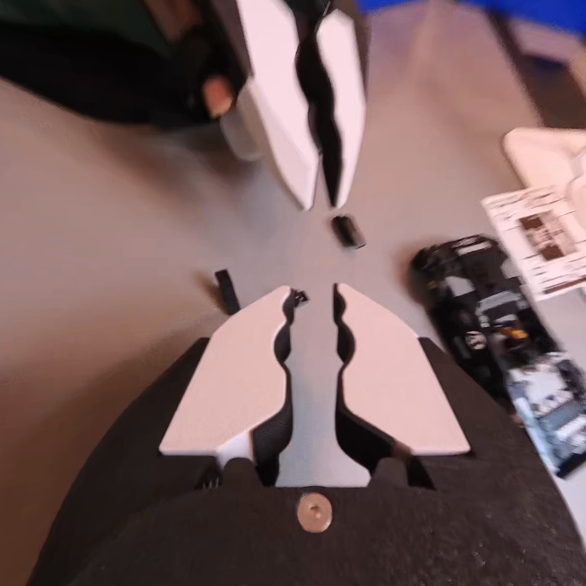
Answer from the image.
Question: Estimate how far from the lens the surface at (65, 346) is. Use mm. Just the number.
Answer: 165

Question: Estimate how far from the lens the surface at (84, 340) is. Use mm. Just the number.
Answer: 168

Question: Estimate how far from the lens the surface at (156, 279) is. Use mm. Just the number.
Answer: 188

